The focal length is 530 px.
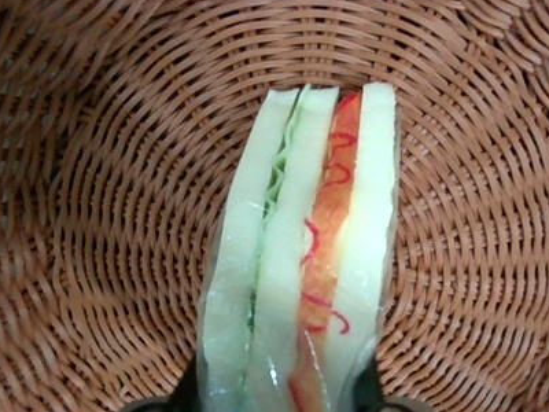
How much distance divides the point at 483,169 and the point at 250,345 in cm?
11.6

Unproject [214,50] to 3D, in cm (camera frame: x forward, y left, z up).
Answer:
(20.7, 2.2, 5.9)

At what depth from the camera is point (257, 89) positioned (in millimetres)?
208

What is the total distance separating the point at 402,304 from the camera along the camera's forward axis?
0.21m

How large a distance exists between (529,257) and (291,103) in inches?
4.40

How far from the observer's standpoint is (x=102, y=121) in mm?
219

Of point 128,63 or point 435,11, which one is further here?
point 128,63

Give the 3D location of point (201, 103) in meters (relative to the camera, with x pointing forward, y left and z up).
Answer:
(0.212, 0.028, 0.040)

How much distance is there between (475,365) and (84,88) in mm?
194

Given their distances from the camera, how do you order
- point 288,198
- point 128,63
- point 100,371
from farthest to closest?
point 100,371 → point 128,63 → point 288,198

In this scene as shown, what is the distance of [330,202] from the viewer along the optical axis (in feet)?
0.53

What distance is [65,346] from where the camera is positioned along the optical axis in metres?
0.24

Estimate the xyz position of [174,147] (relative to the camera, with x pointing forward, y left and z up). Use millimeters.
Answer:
(218, 39, 23)

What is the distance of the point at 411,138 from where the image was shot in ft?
0.66

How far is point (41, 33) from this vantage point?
7.44 inches

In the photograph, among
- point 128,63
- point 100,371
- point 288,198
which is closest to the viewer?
point 288,198

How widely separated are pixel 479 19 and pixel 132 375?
8.00 inches

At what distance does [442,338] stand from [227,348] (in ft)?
0.36

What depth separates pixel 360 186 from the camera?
0.536 ft

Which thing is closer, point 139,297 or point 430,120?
point 430,120

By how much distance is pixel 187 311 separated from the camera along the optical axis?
228 millimetres

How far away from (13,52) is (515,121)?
17.9 centimetres

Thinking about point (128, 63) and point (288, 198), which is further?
point (128, 63)
